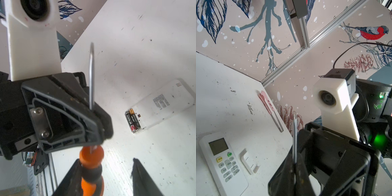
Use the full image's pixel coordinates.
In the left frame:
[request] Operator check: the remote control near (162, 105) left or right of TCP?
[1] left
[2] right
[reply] [2] right
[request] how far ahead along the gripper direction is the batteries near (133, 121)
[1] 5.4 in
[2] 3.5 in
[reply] [1] 5.4 in
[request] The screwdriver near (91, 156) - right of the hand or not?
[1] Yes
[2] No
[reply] [2] No
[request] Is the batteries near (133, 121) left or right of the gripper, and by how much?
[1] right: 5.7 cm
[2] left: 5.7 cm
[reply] [1] right: 5.7 cm
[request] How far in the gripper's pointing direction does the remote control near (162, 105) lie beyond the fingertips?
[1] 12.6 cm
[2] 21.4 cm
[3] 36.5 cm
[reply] [1] 12.6 cm
